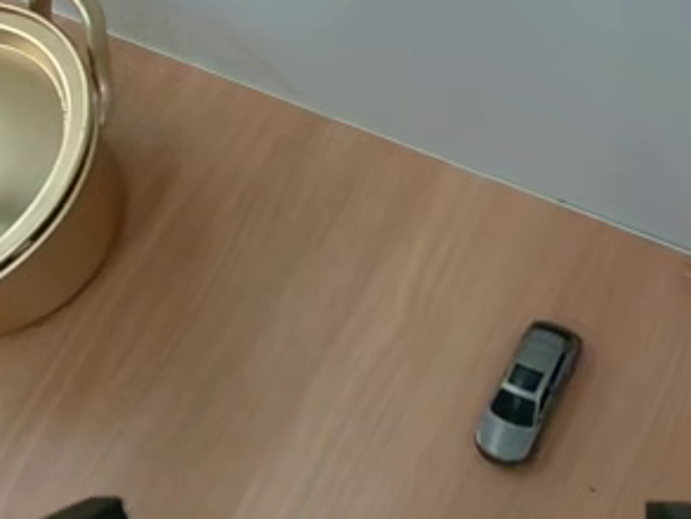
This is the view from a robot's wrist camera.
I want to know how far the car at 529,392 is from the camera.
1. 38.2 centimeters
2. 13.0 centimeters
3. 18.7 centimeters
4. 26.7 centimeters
1
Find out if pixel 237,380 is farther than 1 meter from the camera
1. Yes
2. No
2
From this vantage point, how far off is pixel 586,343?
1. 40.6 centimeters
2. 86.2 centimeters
1
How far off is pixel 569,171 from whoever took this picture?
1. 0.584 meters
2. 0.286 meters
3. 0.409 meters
3
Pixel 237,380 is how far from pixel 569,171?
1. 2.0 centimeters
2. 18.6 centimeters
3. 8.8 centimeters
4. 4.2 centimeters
2
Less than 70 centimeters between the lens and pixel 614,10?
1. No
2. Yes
2
